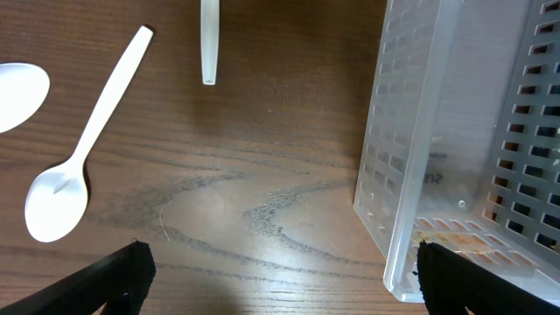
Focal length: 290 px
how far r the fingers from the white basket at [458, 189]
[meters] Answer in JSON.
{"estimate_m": 0.191}

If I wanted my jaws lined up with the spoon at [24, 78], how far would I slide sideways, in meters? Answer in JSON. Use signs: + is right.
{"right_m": -0.163}

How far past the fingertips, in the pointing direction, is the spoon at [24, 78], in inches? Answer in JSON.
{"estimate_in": 4.3}

